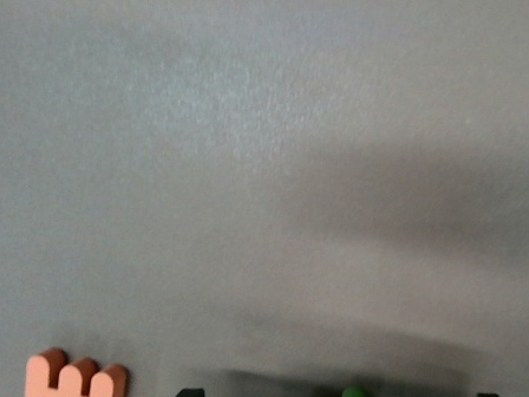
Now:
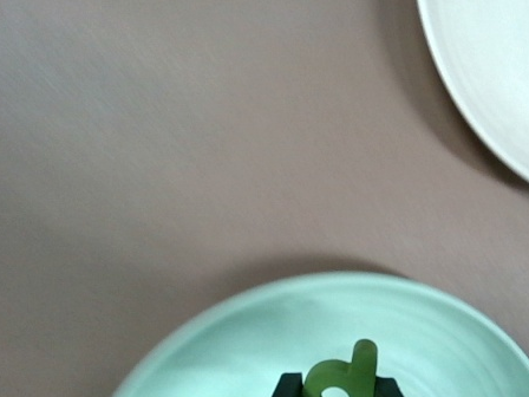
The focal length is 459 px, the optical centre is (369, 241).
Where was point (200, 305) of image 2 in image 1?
out of view
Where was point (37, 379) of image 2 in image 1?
out of view
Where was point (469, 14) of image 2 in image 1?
out of view
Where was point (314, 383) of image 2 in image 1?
moved
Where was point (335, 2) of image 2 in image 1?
out of view
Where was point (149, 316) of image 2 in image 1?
out of view
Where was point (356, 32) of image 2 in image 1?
out of view
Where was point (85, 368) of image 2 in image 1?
out of view
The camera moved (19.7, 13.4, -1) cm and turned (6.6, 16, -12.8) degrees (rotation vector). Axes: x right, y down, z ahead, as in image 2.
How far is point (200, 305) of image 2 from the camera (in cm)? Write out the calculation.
Same point in image 1: out of view, so can't triangulate
Depth: about 19.5 cm
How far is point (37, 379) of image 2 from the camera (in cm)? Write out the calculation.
Same point in image 1: out of view, so can't triangulate
Depth: about 18.6 cm
